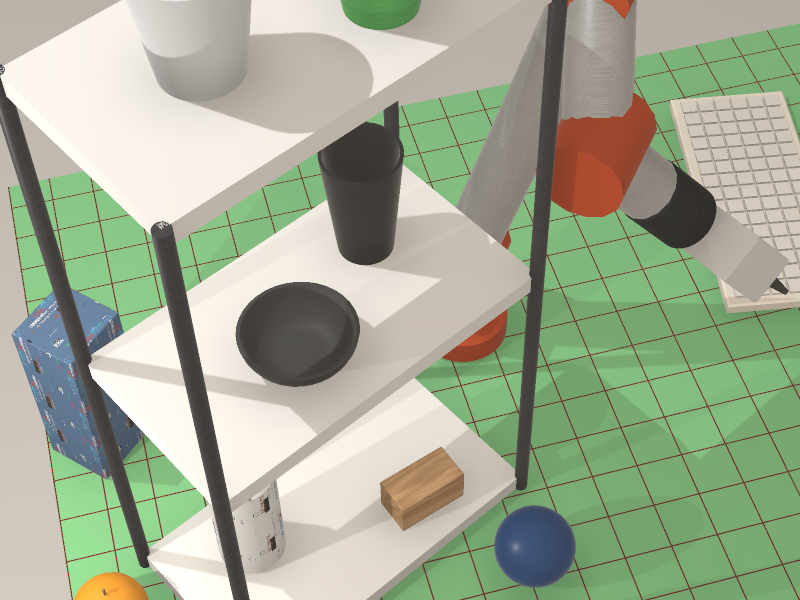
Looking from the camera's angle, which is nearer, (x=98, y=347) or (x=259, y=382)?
(x=259, y=382)

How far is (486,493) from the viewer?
1465 millimetres

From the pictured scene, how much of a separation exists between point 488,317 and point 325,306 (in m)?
0.129

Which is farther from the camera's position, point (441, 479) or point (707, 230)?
point (441, 479)

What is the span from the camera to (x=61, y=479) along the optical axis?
1504 millimetres

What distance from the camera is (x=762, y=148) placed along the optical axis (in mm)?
1732

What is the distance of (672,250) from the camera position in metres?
1.664

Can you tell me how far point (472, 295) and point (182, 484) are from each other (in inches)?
16.56

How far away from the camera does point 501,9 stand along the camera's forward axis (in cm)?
98.1

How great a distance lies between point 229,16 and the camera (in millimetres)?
885

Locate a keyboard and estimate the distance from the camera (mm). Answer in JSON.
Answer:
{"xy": [748, 176], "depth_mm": 1704}

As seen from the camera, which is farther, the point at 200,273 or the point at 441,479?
the point at 200,273

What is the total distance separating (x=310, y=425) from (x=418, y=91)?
5.444ft

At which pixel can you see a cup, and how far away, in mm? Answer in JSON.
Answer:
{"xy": [363, 202], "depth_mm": 1175}

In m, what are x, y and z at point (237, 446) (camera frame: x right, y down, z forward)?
(-0.119, 0.107, 1.144)

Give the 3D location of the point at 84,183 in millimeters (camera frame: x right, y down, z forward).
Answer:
(-351, -130, 1740)

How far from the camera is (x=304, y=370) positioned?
117.9 cm

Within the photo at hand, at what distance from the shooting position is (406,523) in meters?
1.433

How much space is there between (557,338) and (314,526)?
12.98 inches
